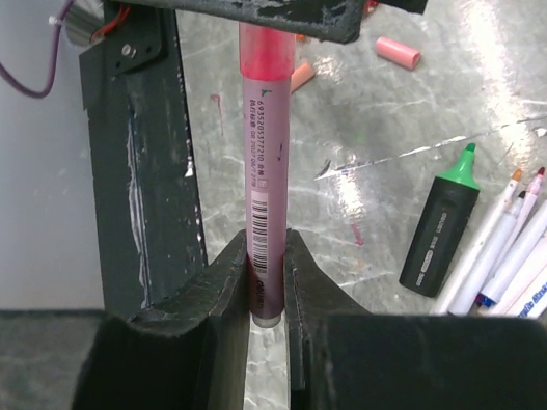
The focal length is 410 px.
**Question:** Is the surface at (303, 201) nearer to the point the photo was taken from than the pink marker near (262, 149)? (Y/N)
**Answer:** N.

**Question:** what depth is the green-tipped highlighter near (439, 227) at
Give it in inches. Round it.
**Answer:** Approx. 10 in.

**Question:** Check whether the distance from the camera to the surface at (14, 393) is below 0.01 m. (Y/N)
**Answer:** N.

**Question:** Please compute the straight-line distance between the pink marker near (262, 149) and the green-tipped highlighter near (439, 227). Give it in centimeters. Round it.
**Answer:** Approx. 19 cm.

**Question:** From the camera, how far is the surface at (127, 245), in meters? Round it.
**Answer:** Approx. 0.38 m.

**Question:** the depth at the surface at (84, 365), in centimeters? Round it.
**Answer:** Approx. 3 cm.

